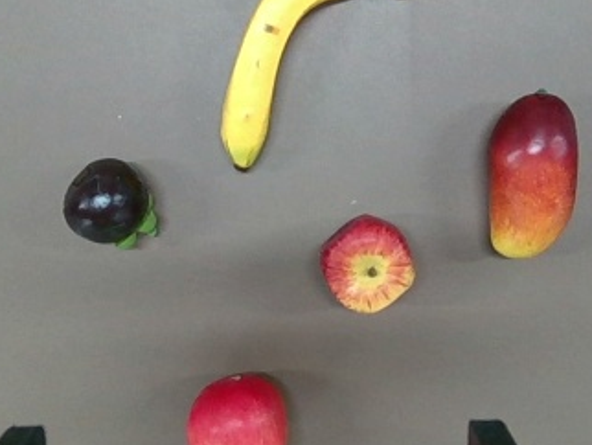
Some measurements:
Looking through the camera, the surface at [306, 34] is about 53.4 centimeters away.
From the surface at [306, 34] to the surface at [179, 208] it is 16.7 centimeters.
The distance from the camera to the surface at [464, 300] is 56.5 centimeters.
The 3D distance between the surface at [256, 15] and the surface at [232, 223] comes to 16.1 centimeters.
The direct distance between the surface at [464, 300] and the surface at [135, 89] works out to 30.5 centimeters.
Seen from the camera, the surface at [232, 223] lies at a depth of 56.1 centimeters.
Looking through the camera, the surface at [22, 254] is about 57.1 centimeters away.
